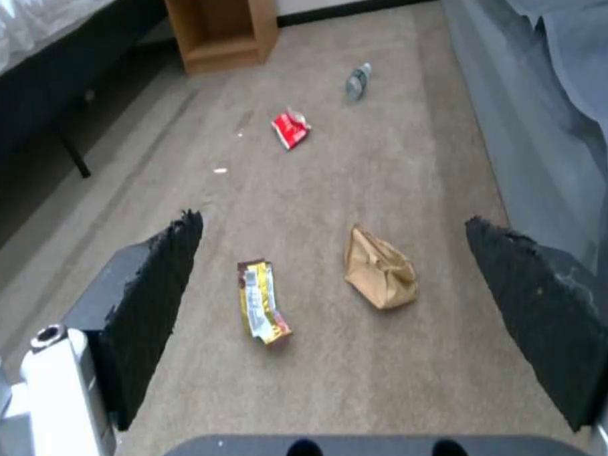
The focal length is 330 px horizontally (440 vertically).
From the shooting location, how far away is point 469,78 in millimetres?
968

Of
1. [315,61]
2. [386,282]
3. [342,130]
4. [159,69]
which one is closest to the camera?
[386,282]

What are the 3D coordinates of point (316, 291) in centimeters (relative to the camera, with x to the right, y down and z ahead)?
(2.5, 9.9, 67.7)

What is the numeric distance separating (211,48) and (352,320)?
4.493ft

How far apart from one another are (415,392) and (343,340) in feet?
0.46

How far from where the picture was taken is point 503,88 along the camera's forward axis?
0.62m

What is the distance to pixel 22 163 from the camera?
1.35m

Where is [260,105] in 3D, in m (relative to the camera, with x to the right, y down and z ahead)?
(-0.168, -0.357, 1.255)

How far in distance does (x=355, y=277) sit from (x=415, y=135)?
456mm

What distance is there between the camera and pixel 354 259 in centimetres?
66.9

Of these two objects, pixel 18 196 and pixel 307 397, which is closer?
pixel 307 397

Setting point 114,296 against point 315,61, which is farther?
point 315,61

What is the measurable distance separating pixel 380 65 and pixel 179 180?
0.82 meters

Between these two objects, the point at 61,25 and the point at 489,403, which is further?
the point at 61,25

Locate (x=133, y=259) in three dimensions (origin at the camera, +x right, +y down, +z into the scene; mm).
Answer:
(-46, 6, 89)

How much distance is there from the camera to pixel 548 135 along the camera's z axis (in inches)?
17.23

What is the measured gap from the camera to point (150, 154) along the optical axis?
1190 mm

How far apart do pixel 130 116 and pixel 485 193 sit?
55.44 inches

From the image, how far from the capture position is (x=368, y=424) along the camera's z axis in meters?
0.51

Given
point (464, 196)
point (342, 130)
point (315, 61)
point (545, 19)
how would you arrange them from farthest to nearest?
point (315, 61)
point (342, 130)
point (464, 196)
point (545, 19)

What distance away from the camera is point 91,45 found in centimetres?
118.7

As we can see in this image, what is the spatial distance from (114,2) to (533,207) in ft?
4.96

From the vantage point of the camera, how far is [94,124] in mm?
1467
